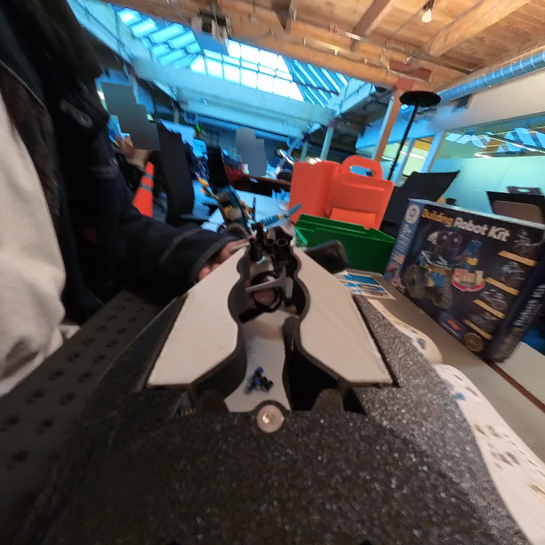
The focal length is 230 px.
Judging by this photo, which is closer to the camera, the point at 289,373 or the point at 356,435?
the point at 356,435

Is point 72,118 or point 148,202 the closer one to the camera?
point 72,118

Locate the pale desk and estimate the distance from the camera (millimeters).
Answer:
(524, 365), 402 millimeters

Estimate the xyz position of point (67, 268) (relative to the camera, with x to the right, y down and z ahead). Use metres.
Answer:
(-0.259, -0.004, 0.289)

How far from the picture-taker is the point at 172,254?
1.110 ft

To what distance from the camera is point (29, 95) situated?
0.21 m

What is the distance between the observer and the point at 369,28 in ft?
11.31

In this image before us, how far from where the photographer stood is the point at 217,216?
3.104 feet

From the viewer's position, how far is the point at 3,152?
0.626 feet

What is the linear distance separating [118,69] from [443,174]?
6.85 meters

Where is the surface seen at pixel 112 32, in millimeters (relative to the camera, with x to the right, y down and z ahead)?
(-3166, -4750, 4525)

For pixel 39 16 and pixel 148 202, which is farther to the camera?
pixel 148 202

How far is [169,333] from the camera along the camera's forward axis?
0.254ft

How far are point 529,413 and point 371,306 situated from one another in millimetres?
404

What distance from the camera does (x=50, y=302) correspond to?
22.3cm

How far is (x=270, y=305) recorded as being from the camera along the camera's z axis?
258mm

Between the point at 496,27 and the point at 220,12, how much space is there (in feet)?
13.08

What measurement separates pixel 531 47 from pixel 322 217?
5.29 m
